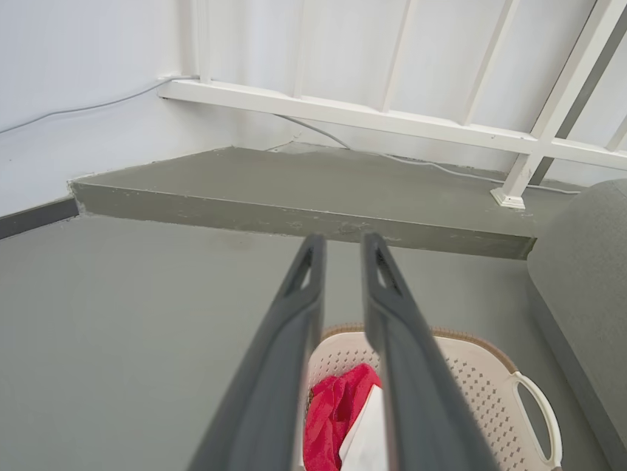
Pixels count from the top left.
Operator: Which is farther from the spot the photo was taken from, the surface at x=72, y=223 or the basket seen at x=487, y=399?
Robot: The surface at x=72, y=223.
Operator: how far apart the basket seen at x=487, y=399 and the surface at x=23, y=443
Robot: Approx. 23.1 in.
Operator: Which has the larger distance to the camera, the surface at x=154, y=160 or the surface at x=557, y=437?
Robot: The surface at x=154, y=160.
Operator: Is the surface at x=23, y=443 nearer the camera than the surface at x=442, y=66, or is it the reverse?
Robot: The surface at x=23, y=443.
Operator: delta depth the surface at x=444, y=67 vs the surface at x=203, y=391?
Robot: Approx. 16.0 in.
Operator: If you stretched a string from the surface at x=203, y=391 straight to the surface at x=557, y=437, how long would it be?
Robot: Approx. 17.4 in.
